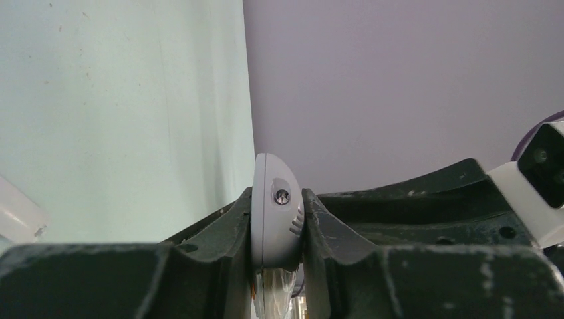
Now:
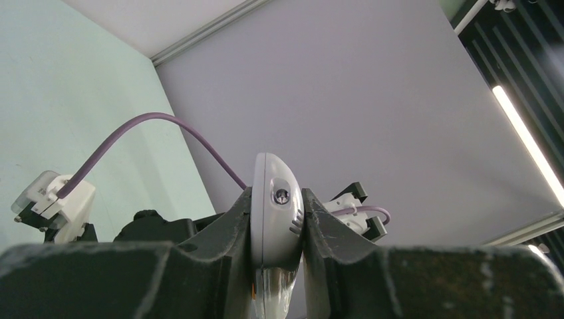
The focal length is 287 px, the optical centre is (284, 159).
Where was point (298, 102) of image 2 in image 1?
[391, 62]
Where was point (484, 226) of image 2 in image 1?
hidden
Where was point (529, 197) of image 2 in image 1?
out of view
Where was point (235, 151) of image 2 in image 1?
[297, 89]
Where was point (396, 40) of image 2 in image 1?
[540, 32]
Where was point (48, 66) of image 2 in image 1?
out of view
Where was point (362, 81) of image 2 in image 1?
[476, 67]
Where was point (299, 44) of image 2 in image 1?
out of view
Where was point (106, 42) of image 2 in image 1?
out of view
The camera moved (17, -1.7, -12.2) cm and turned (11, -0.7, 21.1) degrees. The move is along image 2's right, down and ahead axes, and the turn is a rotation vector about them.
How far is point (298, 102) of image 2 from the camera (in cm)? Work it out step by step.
In image 1: (391, 62)
Lens distortion: small
Without the rotation = (391, 62) rotated by (-11, 0.7, -21.1) degrees = (359, 89)
Shift in x = 359 - 298 = 61 px
Pixels from centre = 359 - 284 = 75 px
Depth = (focal length · move right - pixels from centre · move ahead) / shift = (287 · 17 - 75 · (-12.2)) / 61 = (4879 - (-915)) / 61 = 5794 / 61 = 95.0 cm
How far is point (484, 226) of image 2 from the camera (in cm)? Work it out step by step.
In image 1: hidden, so can't triangulate
Depth ≈ 82.3 cm
